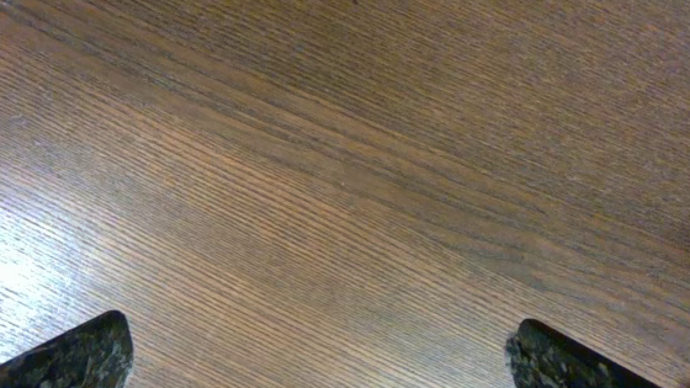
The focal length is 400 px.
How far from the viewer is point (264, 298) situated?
0.171 metres

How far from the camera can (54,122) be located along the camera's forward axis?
0.168 metres

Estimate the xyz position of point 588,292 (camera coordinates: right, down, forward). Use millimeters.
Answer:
(104, 42, 173)

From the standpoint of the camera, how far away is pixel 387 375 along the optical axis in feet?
0.568

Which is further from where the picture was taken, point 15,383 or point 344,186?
point 344,186

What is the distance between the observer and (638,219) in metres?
0.172

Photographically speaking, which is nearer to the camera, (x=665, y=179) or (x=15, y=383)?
(x=15, y=383)

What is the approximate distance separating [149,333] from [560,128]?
0.197 meters

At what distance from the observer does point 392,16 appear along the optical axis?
6.63 inches

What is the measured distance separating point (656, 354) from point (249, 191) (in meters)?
0.187

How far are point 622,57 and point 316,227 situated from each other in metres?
0.147

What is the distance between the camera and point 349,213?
0.171 m

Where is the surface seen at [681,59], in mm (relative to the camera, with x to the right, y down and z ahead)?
(140, -56, 171)

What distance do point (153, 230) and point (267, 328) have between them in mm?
65

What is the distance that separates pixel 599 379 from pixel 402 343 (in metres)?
0.109

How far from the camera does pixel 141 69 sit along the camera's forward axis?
16.7 centimetres

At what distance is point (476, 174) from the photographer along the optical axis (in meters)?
0.171

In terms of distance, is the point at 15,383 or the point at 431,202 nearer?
the point at 15,383

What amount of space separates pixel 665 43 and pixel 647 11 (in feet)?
0.051

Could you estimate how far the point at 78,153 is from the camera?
0.551ft

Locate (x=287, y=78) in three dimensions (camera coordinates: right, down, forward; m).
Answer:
(-0.024, -0.049, 0.169)
